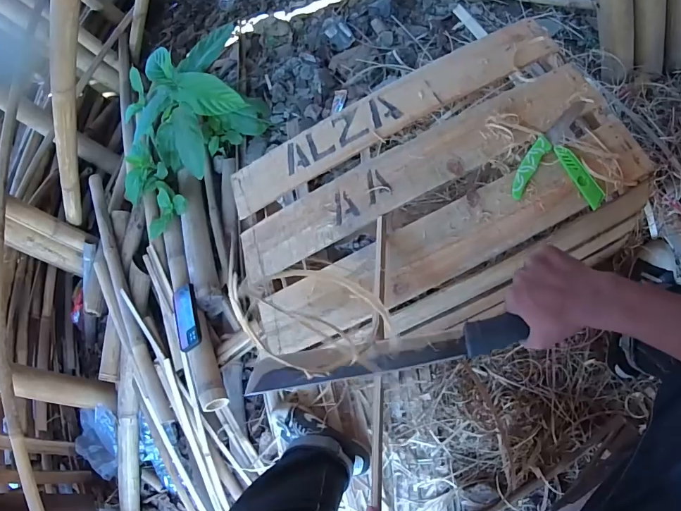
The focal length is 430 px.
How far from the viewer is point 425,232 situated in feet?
1.85

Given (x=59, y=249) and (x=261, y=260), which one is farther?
(x=59, y=249)

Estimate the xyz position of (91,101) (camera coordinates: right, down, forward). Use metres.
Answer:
(-1.214, -0.728, 1.738)

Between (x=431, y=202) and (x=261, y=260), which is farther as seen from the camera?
(x=431, y=202)

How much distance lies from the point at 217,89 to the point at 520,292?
960 mm

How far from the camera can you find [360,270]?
584 mm

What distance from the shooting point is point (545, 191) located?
1.667 feet

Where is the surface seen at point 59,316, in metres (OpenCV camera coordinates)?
(-1.157, 0.249, 1.493)

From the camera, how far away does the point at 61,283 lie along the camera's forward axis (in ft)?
4.91

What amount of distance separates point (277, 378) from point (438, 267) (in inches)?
9.83

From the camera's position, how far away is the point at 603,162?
47.5 centimetres

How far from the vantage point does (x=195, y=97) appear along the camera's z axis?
107.2 cm

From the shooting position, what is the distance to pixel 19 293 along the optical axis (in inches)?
50.13

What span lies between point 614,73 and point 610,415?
77.6 centimetres

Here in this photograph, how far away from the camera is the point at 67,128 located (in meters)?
0.89

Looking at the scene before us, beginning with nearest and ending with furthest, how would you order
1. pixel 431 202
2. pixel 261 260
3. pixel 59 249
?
pixel 261 260, pixel 431 202, pixel 59 249

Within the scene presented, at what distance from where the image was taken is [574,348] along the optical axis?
733 millimetres

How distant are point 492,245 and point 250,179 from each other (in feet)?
1.37

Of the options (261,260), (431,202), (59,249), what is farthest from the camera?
(59,249)

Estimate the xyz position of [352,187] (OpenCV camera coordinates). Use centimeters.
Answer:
(1.8, -10.1, 63.7)

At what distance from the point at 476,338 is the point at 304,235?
310 millimetres

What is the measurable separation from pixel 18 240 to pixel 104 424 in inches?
26.63
